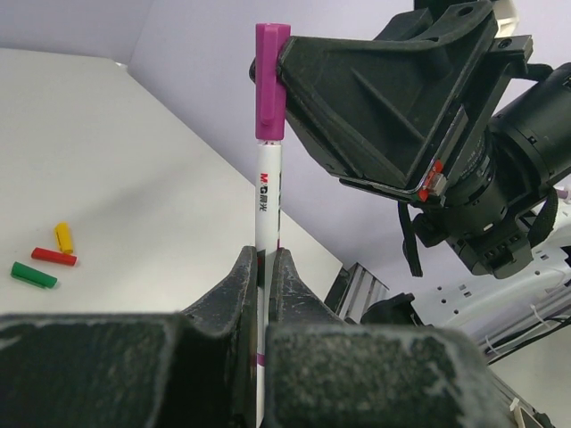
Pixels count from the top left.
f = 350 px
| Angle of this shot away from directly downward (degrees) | 62 |
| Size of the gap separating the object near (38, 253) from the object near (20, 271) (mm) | 18 |
